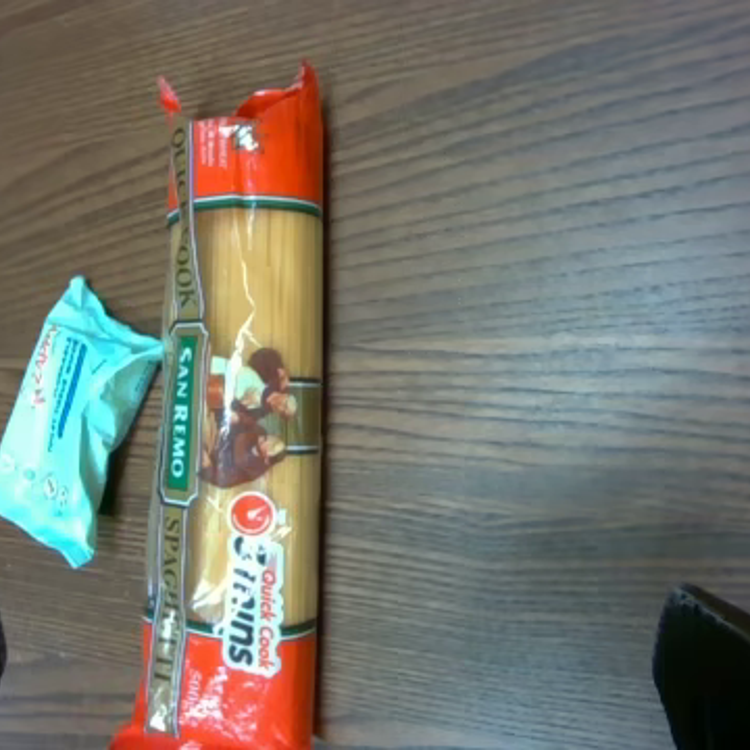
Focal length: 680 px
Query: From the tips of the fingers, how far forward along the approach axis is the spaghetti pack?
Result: 15.5 centimeters
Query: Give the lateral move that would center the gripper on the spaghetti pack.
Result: 4.0 centimeters left
